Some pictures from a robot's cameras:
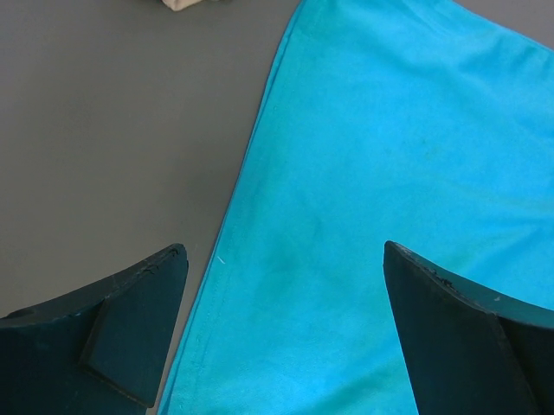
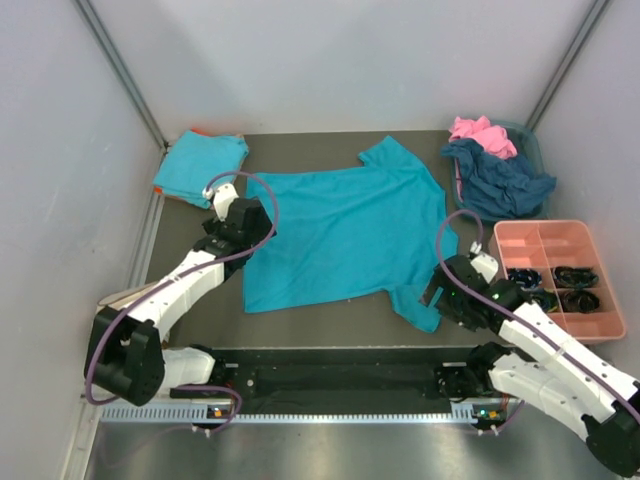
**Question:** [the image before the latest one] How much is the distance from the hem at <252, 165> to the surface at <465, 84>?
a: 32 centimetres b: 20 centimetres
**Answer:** b

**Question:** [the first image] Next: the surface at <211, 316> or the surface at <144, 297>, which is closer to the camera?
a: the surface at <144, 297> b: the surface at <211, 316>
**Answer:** a

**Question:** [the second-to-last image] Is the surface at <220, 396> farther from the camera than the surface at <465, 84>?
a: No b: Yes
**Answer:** a

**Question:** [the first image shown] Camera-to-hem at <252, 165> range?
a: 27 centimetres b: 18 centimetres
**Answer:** a

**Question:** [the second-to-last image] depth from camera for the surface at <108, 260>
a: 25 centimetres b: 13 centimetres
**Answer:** a

